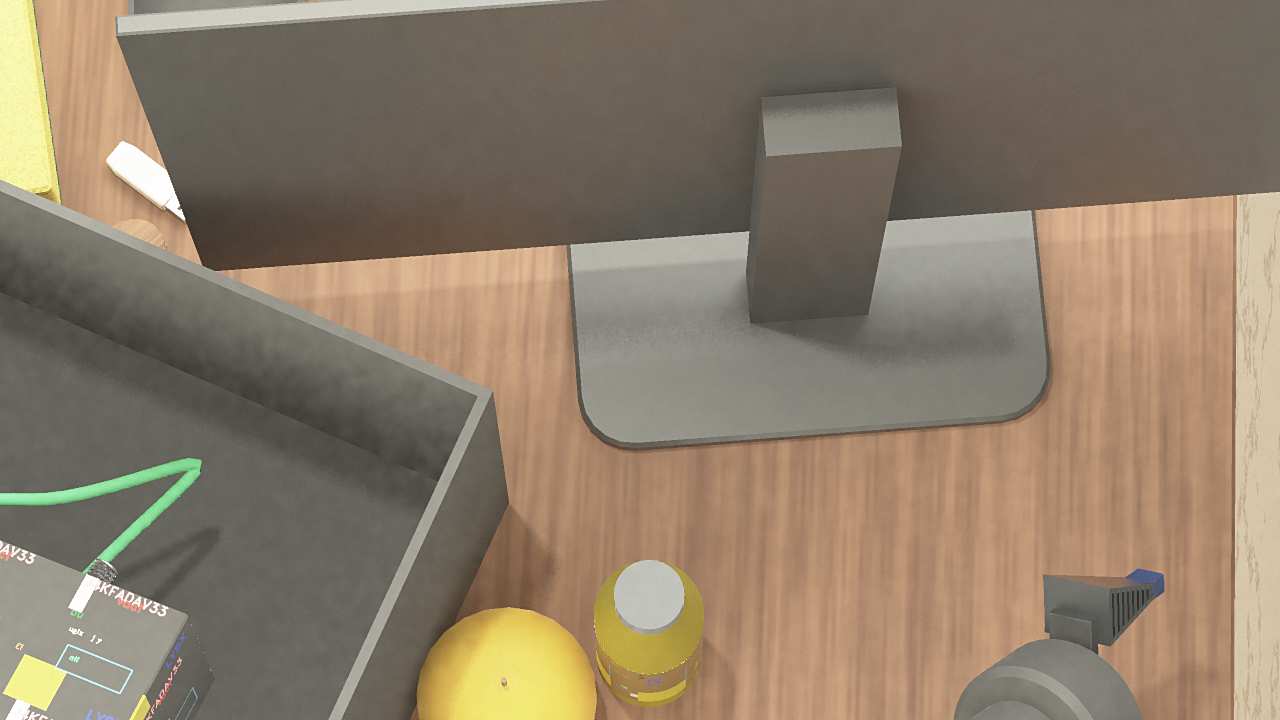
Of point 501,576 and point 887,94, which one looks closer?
point 887,94

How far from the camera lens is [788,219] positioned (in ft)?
6.032

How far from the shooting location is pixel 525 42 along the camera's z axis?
5.459 ft

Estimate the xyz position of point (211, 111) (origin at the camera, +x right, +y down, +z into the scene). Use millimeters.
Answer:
(-170, -99, 1718)

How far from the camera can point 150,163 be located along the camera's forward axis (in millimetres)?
2026

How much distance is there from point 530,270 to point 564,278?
0.016 metres

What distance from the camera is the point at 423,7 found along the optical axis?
162.1 centimetres

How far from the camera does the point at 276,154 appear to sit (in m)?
1.781

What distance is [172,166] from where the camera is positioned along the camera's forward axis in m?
1.786

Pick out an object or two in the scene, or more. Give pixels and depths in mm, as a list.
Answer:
- bottle (648,632): 1840 mm

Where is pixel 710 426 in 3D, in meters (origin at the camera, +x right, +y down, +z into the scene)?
(0.033, 0.031, 1.995)

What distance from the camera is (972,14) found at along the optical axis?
167.3 cm

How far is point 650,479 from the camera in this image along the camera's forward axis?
199.9cm

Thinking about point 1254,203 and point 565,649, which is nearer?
point 565,649

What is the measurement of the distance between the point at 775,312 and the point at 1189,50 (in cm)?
31.4

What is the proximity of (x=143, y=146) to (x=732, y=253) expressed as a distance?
0.283 metres

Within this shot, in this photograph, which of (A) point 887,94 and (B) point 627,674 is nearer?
(A) point 887,94

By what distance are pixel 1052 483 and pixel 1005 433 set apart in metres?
0.032
